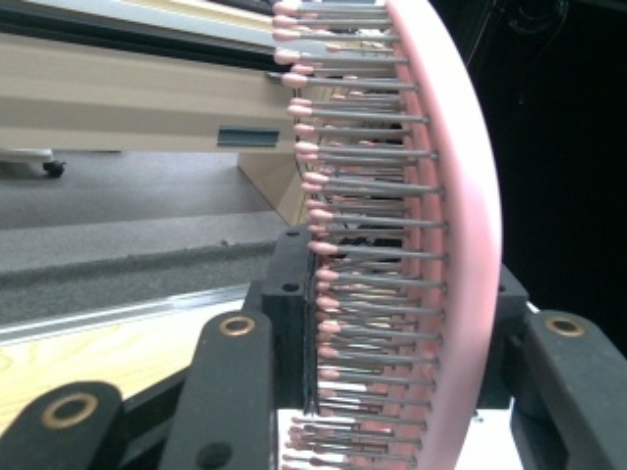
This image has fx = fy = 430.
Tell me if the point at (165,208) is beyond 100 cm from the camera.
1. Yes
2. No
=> 1
